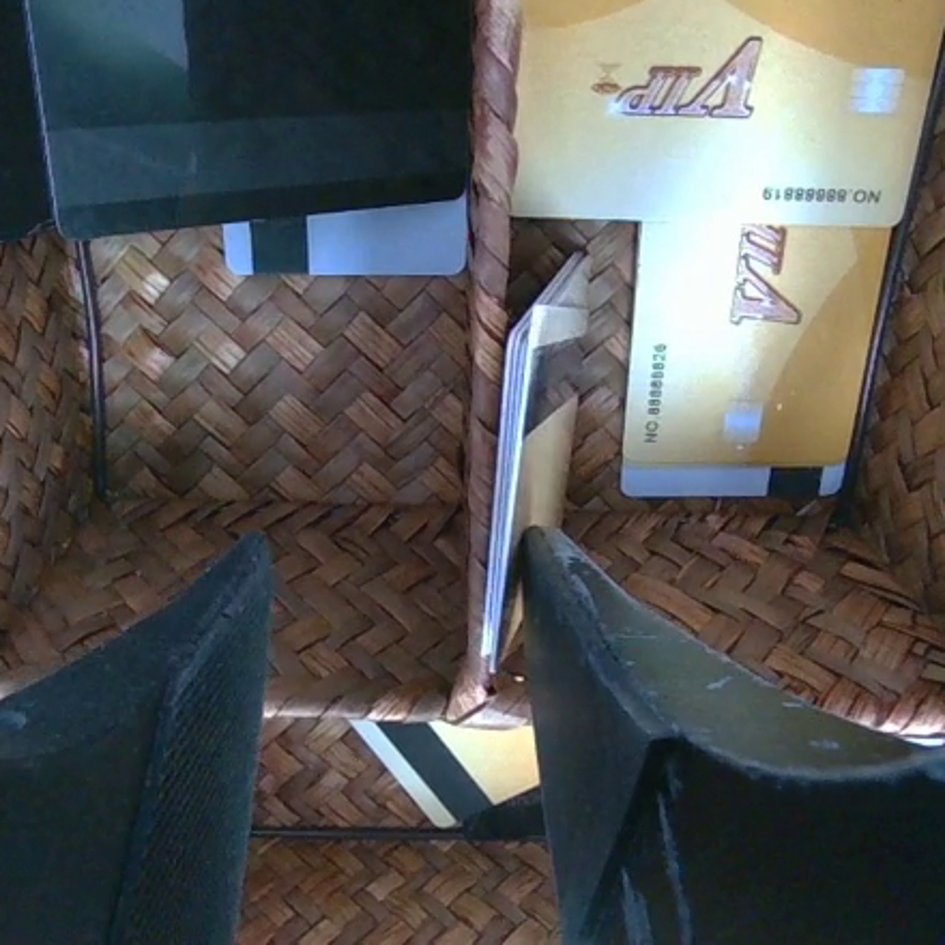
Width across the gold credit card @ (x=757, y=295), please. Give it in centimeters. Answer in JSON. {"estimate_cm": 5.5}
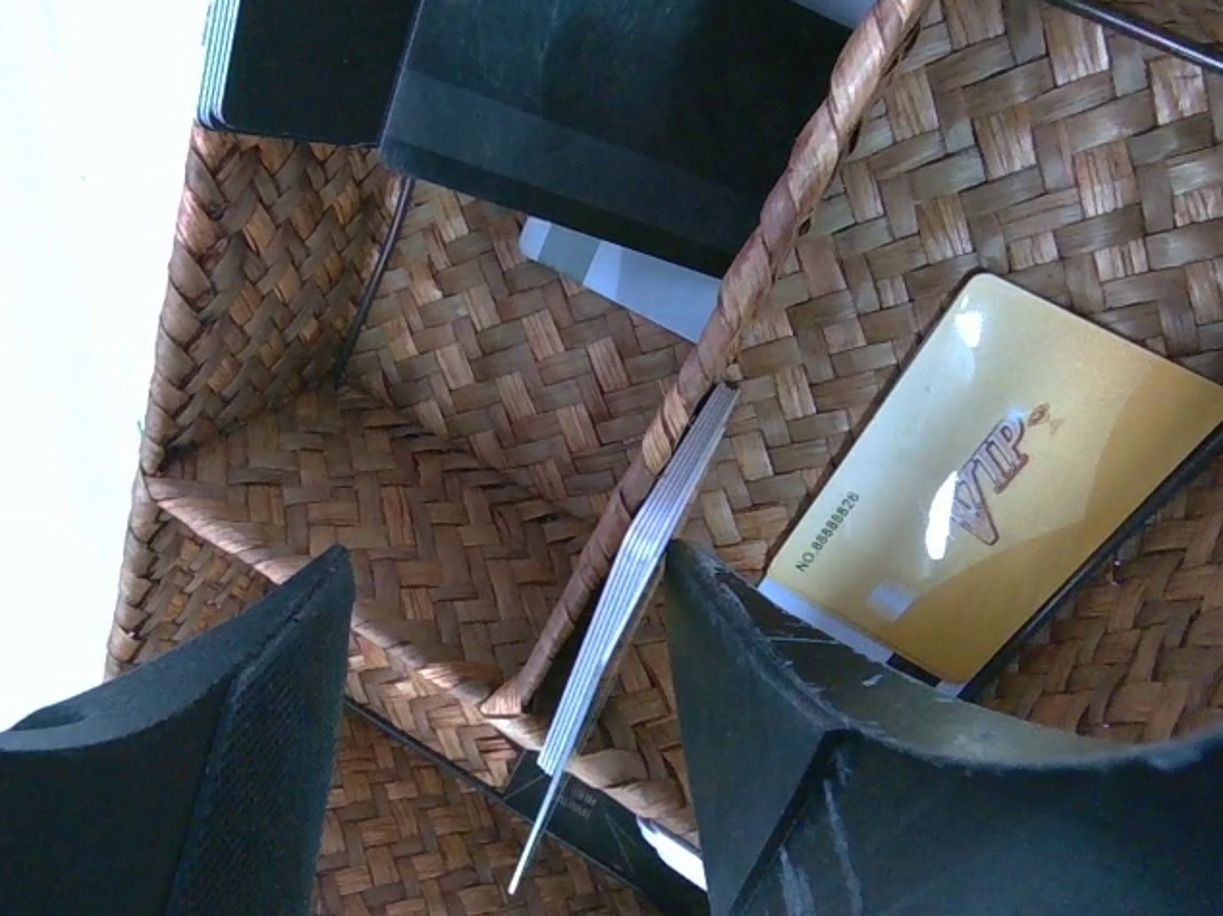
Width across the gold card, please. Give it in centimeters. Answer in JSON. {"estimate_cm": 5.5}
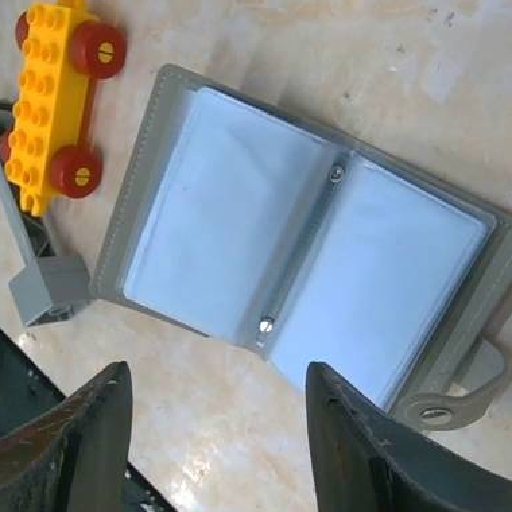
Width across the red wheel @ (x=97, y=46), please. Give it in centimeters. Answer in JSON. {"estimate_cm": 2.8}
